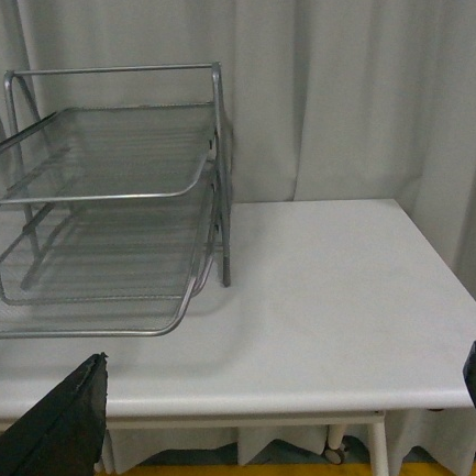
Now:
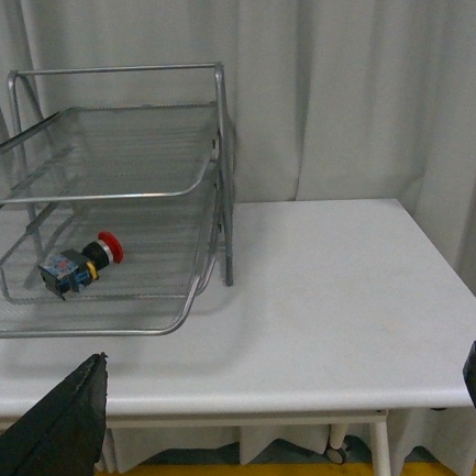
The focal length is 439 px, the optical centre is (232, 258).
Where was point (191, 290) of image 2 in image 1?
[187, 291]
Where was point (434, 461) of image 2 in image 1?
[432, 461]
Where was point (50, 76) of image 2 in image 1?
[47, 76]
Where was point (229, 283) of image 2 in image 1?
[226, 283]
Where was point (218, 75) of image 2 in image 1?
[215, 75]
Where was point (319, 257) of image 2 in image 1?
[317, 258]
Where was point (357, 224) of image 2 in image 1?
[355, 225]
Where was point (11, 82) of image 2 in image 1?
[8, 83]
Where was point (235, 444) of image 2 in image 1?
[233, 445]
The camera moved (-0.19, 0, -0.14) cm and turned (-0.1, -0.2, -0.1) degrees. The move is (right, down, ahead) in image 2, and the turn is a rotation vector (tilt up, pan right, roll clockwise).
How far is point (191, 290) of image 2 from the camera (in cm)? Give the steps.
Match in image 1: (187, 291)
Lens distortion: small
With the camera's turn undone = (187, 291) rotated by (0.1, 0.2, 0.1) degrees = (188, 290)
Parallax in x = 188 − 191 = -3 px, too small to triangulate
Estimated depth ≈ 40.5 cm
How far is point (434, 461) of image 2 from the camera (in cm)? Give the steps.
Match in image 1: (432, 461)
Lens distortion: small
With the camera's turn undone = (432, 461) rotated by (0.1, 0.2, 0.1) degrees = (433, 461)
Parallax in x = 433 − 434 = -1 px, too small to triangulate
Estimated depth ≈ 114.8 cm
